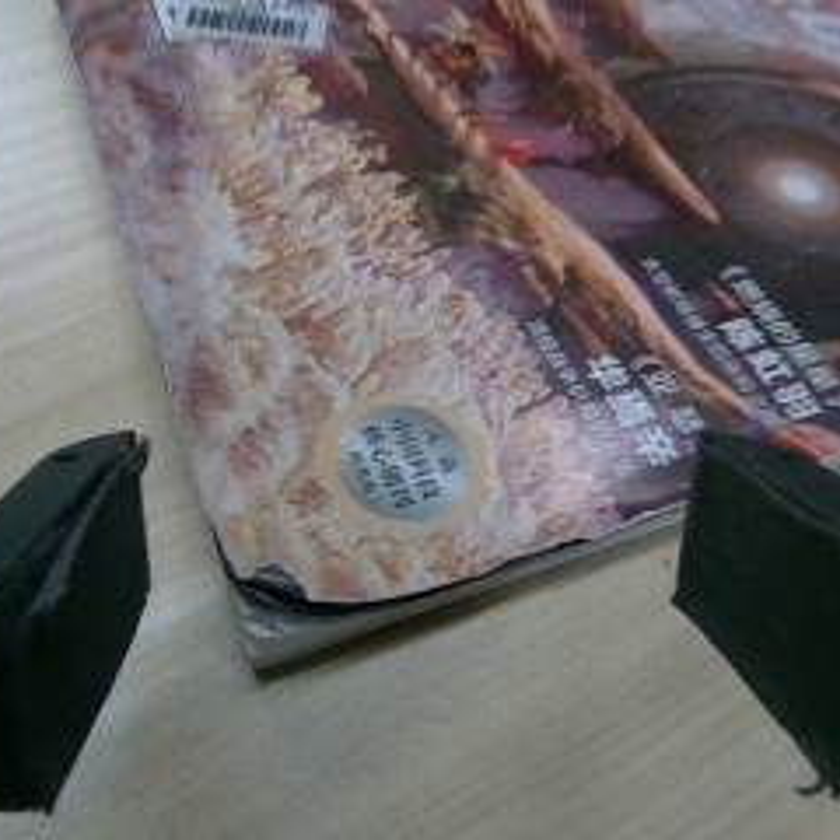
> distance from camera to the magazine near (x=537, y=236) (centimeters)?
About 16.9cm.
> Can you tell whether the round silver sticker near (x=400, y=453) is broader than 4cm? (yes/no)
no
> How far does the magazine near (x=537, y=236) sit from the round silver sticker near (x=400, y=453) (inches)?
They're about 2.6in apart.
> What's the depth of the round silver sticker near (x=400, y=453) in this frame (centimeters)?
About 13.7cm from the camera.
